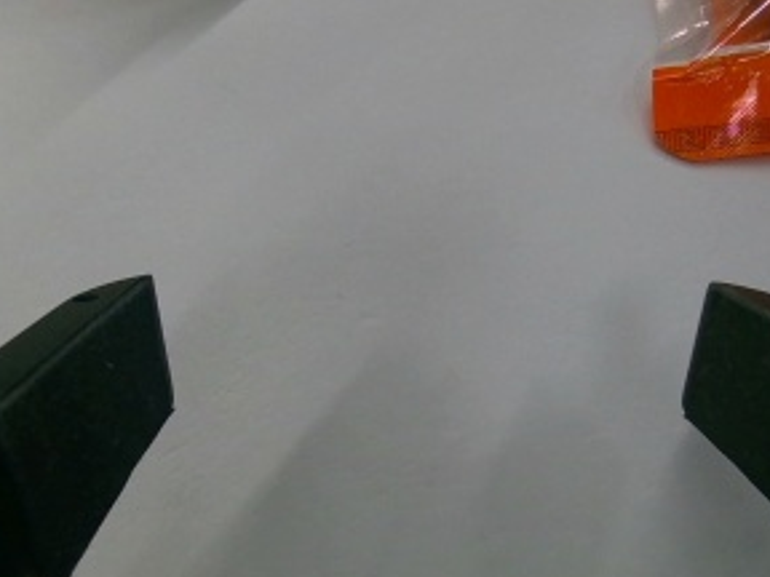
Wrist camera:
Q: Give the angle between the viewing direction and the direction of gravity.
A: 31 degrees
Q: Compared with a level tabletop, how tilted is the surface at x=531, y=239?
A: 0 degrees
